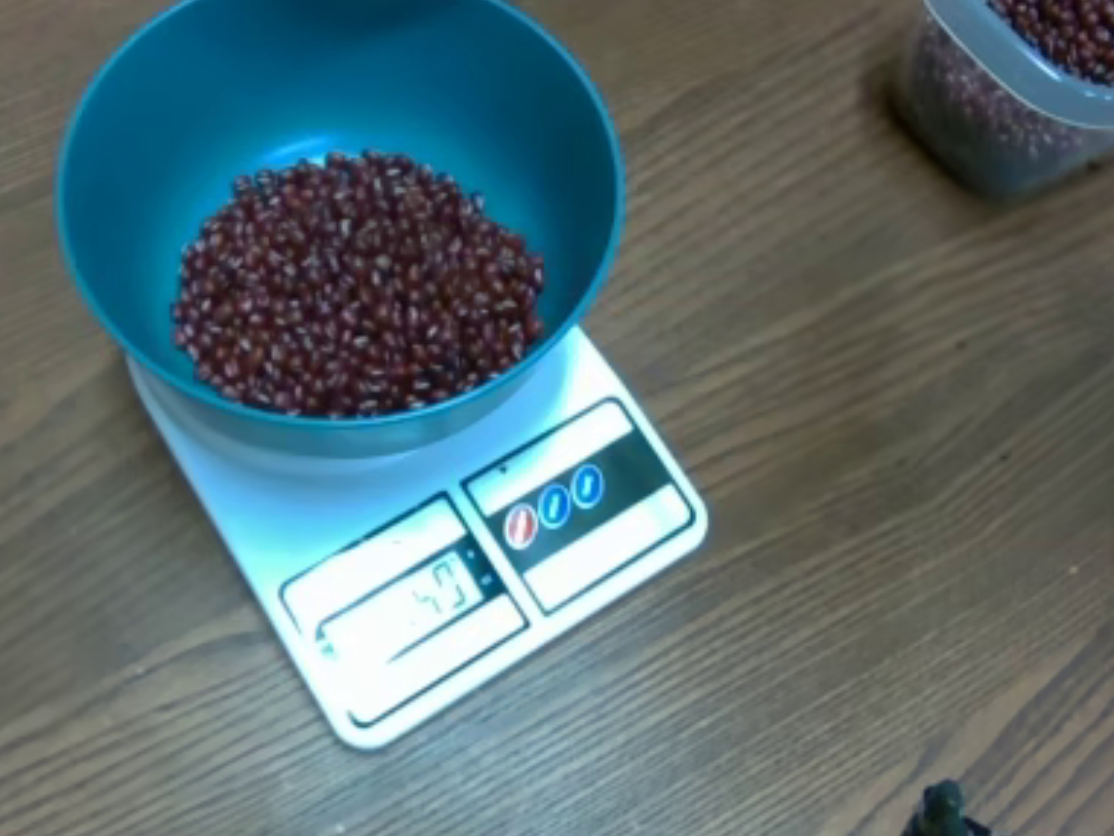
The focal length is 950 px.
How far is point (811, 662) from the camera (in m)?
0.341
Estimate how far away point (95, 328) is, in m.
0.377
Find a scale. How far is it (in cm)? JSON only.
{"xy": [428, 556], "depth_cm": 32.7}
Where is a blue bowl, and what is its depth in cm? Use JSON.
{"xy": [270, 74], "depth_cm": 33.2}
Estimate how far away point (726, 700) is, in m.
0.335
